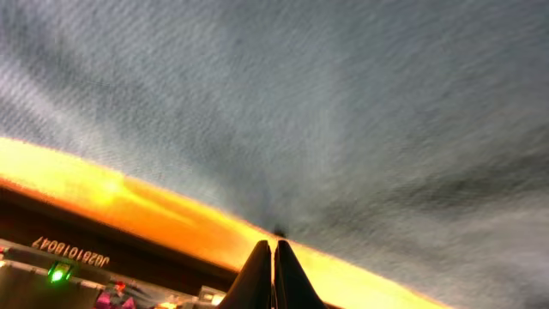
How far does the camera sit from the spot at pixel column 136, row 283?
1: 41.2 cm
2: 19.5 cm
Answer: 2
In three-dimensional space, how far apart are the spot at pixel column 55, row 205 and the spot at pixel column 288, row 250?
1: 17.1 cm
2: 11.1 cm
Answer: 1
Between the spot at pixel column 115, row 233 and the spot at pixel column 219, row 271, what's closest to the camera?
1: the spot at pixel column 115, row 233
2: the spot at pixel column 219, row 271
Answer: 1
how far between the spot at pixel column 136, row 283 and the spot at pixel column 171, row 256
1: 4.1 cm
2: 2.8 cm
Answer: 2
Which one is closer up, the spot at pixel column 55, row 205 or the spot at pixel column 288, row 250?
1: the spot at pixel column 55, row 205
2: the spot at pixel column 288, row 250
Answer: 2
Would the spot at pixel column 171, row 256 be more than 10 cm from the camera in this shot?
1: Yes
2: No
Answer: 1
